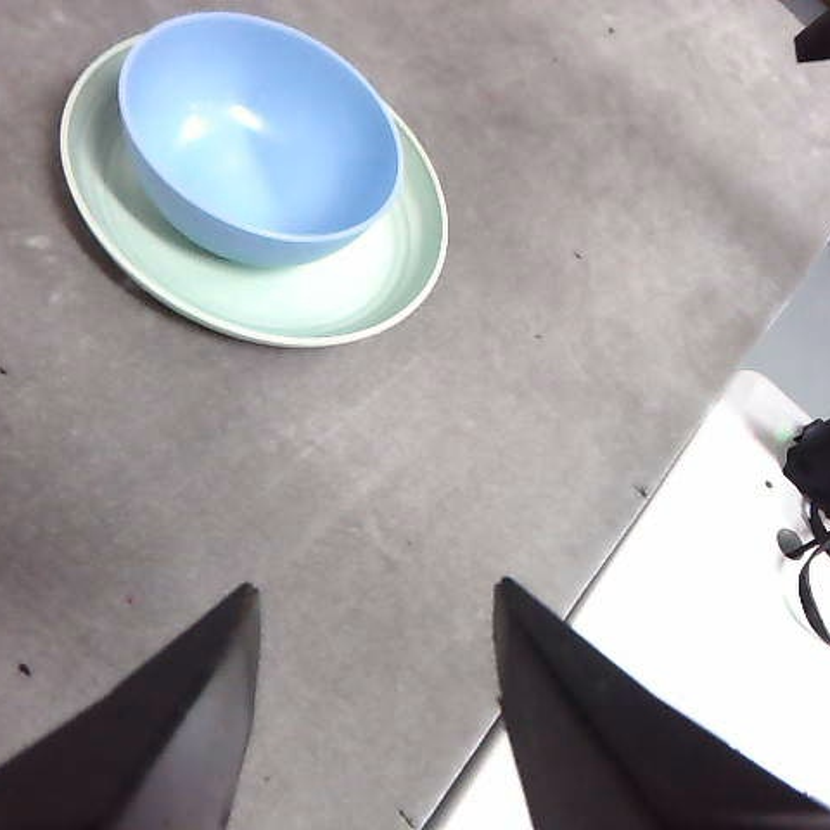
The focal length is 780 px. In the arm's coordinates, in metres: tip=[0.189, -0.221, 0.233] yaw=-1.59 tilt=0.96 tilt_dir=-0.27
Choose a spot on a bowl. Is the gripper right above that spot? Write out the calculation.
Bowl: pixel (255, 130)
Where the gripper would land: (189, 781)
Error right in the picture ~ -0.010 m, ignoring height (the point only appears right of the landing spot because of the viewpoint)
Error up in the picture ~ 0.322 m
Picture right, in the arm's axes = (cos(yaw), sin(yaw)) = (cos(-1.59), sin(-1.59)) = (-0.019, -1.000)
Picture up, in the arm's axes = (-sin(yaw), cos(yaw)) = (1.000, -0.019)
Move = error right * picture right + error up * picture up = -0.010 * (-0.019, -1.000) + 0.322 * (1.000, -0.019) = (0.322, 0.004) m
Goal = tip + move = (0.189, -0.221) + (0.322, 0.004) = (0.511, -0.217) m
Length of the move = sqrt(0.322**2 + 0.004**2) = 0.322 m
Lined up (within 0.02 m)? 0.322 >= 0.02, so no
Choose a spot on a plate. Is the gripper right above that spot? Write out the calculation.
Plate: pixel (334, 303)
Where the gripper would land: (189, 781)
Error right in the picture ~ 0.044 m
Error up in the picture ~ 0.227 m
Picture right, in the arm's axes = (cos(yaw), sin(yaw)) = (cos(-1.59), sin(-1.59)) = (-0.019, -1.000)
Picture up, in the arm's axes = (-sin(yaw), cos(yaw)) = (1.000, -0.019)
Move = error right * picture right + error up * picture up = 0.044 * (-0.019, -1.000) + 0.227 * (1.000, -0.019) = (0.226, -0.048) m
Goal = tip + move = (0.189, -0.221) + (0.226, -0.048) = (0.415, -0.269) m
Length of the move = sqrt(0.226**2 + (-0.048)**2) = 0.231 m
Lined up (within 0.02 m)? 0.231 >= 0.02, so no
